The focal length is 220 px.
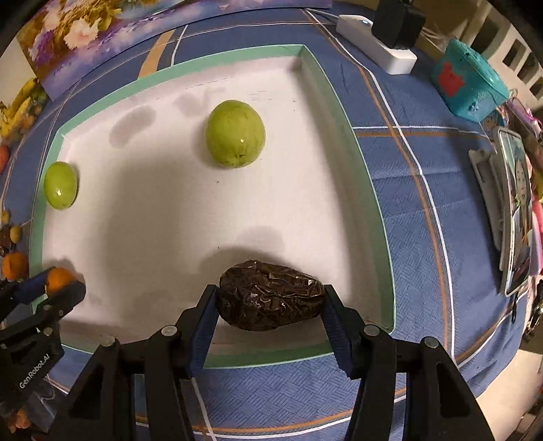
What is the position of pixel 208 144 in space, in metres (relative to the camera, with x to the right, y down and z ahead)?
(-0.039, -0.048, 0.125)

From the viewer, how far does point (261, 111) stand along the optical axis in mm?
160

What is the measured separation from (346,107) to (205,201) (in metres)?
0.141

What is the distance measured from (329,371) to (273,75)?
0.810ft

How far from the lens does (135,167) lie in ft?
0.497

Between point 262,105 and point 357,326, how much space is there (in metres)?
0.169

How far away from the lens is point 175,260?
0.132 meters

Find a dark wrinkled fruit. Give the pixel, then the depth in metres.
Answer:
[270,296], 0.099 metres

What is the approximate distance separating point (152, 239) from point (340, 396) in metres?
0.173

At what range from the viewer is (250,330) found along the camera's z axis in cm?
9.8

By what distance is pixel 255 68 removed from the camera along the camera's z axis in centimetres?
16.8

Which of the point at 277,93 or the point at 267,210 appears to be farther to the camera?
the point at 277,93

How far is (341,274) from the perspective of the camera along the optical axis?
127 mm

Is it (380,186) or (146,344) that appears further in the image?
(380,186)

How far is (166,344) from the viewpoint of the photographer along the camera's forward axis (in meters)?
0.061

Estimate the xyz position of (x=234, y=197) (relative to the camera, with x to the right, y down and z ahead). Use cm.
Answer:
(-2.5, -1.6, 14.1)

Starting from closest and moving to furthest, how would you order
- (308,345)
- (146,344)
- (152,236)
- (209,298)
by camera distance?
(146,344), (209,298), (308,345), (152,236)

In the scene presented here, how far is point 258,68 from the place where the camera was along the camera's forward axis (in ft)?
0.554
